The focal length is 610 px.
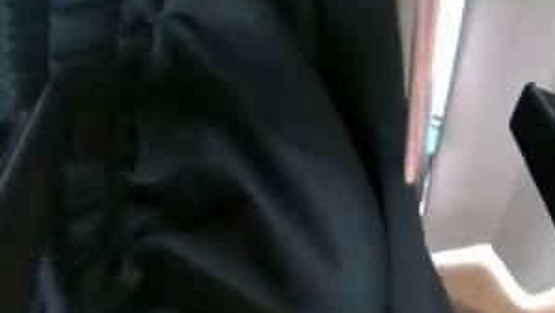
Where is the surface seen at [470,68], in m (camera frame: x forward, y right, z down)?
(0.730, 0.229, -0.106)

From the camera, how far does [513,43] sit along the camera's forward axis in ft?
2.316

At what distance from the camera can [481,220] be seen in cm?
110.5

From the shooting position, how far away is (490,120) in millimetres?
831

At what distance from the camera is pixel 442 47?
0.719 metres

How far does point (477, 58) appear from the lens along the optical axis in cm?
71.9

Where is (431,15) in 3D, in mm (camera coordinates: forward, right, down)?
(687, 173, -159)

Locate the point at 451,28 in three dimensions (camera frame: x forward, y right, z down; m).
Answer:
(0.686, 0.195, -0.144)

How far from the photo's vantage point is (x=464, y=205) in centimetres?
104.4

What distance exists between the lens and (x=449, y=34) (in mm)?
695

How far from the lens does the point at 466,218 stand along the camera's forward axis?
109.1 centimetres

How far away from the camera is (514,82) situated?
772 mm
